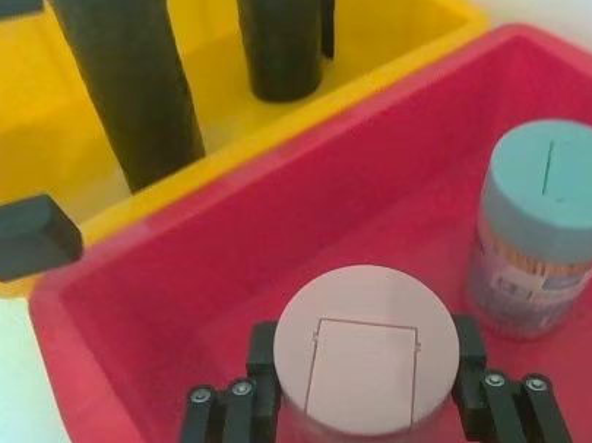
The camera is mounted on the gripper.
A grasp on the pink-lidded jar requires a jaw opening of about 5 cm.
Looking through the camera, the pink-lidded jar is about 15 cm away.
